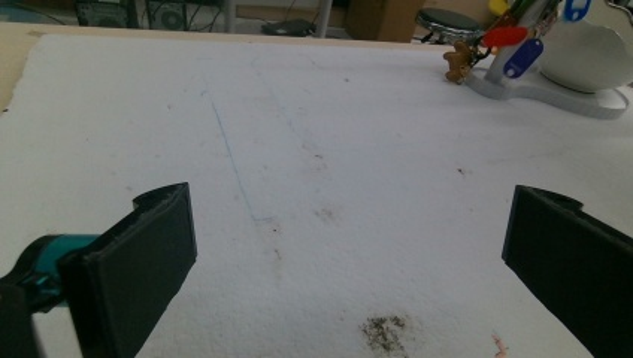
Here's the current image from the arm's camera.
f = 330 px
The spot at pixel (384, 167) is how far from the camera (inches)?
9.6 inches
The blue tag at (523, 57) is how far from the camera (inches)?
14.0 inches
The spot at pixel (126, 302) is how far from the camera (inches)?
2.1 inches
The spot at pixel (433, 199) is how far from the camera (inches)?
8.9 inches
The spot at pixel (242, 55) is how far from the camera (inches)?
13.5 inches
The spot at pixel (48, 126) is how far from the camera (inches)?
8.3 inches
